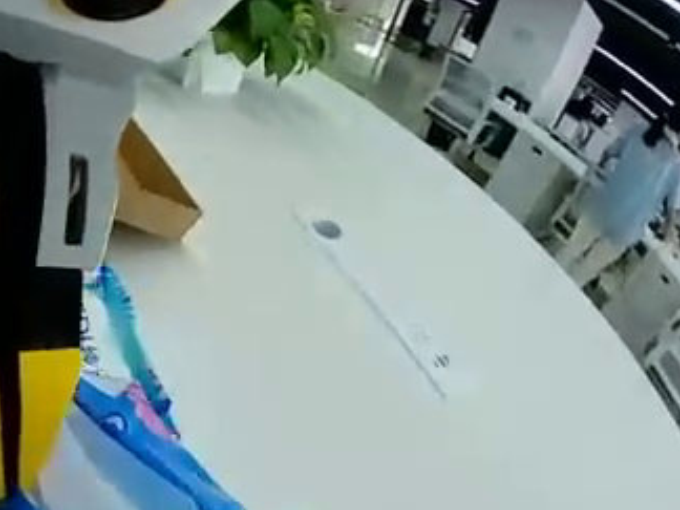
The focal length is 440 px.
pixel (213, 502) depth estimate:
118 millimeters
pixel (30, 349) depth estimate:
90 millimeters
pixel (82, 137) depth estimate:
105 millimeters
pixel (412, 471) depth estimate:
328 millimeters
